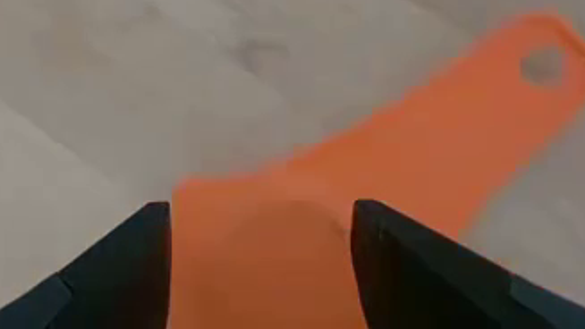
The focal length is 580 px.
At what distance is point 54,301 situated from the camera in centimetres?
6.4

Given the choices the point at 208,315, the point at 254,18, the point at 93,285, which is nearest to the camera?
the point at 93,285

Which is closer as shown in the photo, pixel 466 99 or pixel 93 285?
pixel 93 285

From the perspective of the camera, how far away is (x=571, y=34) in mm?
175

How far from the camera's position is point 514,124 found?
0.165 meters

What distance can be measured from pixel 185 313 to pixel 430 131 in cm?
7.9

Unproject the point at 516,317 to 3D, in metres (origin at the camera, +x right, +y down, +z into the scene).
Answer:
(0.024, 0.016, 0.068)

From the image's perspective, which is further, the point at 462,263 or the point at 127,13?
the point at 127,13

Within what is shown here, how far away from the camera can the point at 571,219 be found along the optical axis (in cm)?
16.1

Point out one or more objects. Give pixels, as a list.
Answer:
- orange cup (344,247)

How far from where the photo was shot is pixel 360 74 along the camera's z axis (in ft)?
0.535

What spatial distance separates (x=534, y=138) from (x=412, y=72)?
3.6 centimetres

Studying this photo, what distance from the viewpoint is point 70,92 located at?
0.149 metres

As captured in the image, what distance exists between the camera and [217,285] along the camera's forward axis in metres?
0.142

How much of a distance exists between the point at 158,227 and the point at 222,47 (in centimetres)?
8.1

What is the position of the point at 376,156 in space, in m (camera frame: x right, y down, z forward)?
(0.021, -0.002, 0.156)

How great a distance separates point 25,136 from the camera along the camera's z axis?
0.144 meters

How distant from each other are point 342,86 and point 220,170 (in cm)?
4.1
